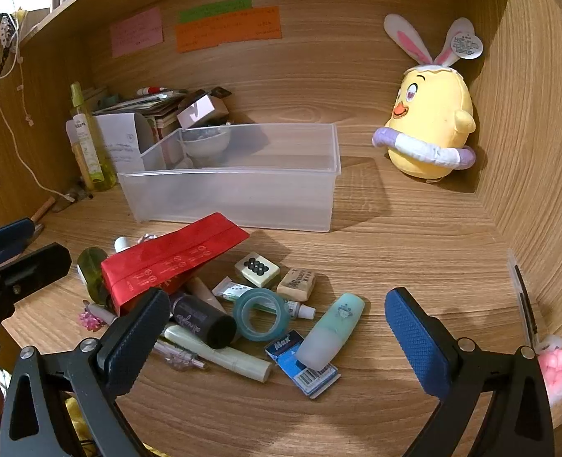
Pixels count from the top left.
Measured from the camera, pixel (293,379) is 147 mm away.
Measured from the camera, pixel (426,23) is 278 mm away.
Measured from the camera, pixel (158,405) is 135 mm away.
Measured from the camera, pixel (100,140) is 363 mm away.
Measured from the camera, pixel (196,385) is 150 mm away.
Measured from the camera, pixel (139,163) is 296 mm away.
